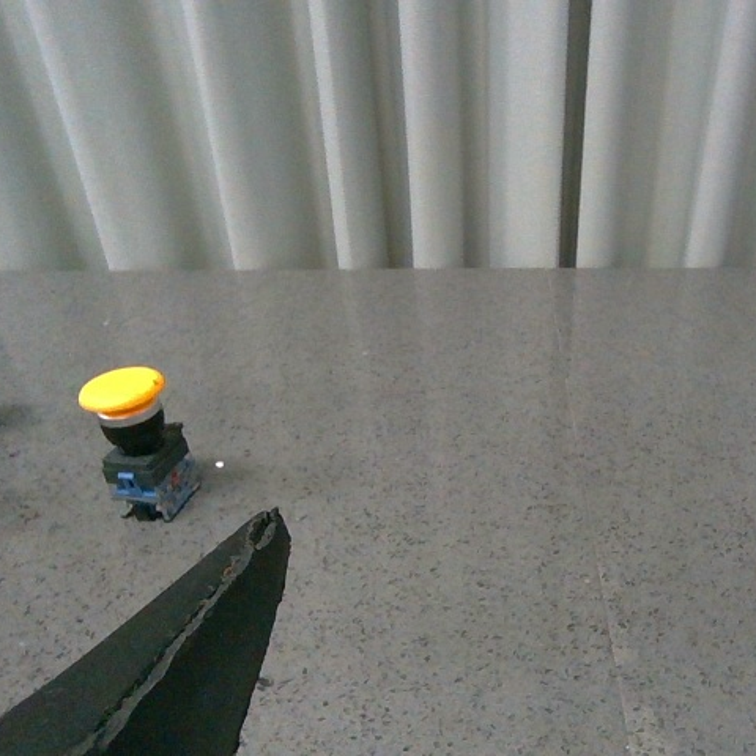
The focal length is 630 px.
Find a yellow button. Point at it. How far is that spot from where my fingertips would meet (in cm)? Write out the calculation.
Where the fingertips would meet: pixel (520, 526), depth: about 10.0 cm
Yellow button: pixel (122, 392), depth: about 30.0 cm
Forward = object depth - fingertip depth = 30.0 - 10.0 = 20.0 cm
Right of the fingertips: about -17.6 cm
Down from the fingertips: about -1.9 cm
Distance = sqrt(forward^2 + right^2 + down^2) = sqrt(20.0^2 + (-17.6)^2 + (-1.9)^2) = 26.7 cm
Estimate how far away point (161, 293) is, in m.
0.608
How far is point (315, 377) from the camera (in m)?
0.466
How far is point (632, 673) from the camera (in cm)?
25.4
